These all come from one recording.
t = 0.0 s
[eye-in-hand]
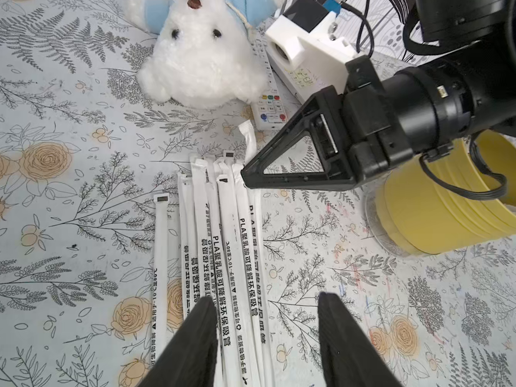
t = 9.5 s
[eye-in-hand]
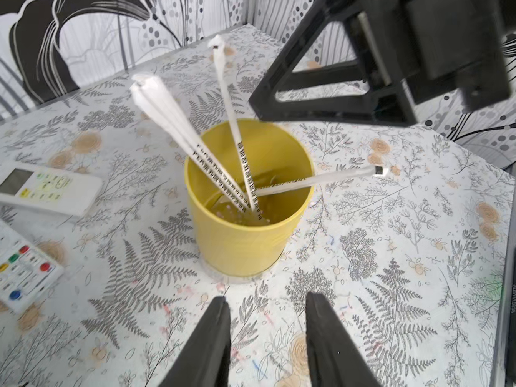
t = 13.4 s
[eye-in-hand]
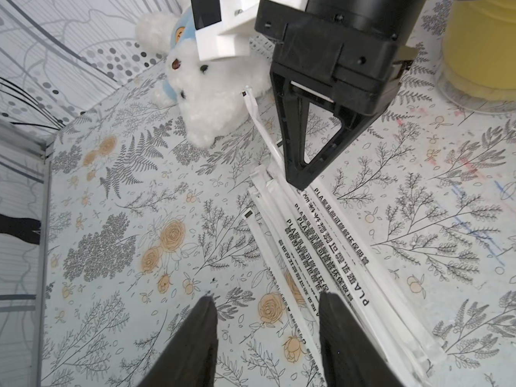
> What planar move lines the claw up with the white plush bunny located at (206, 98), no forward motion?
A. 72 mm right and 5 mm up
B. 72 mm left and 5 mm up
B
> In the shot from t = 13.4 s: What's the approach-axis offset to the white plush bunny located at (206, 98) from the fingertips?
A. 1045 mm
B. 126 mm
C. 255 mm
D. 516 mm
C
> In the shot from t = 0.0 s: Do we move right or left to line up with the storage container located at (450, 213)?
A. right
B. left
A
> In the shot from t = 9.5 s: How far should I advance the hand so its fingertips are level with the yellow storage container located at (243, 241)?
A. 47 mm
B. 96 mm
B
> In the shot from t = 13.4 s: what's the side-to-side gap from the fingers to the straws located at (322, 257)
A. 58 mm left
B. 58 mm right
B
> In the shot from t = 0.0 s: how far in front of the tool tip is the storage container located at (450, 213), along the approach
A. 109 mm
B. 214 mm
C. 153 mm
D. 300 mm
C
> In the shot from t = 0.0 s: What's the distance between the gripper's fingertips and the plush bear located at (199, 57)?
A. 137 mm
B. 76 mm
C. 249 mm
C
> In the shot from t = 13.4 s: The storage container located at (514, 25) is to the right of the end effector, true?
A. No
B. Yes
B
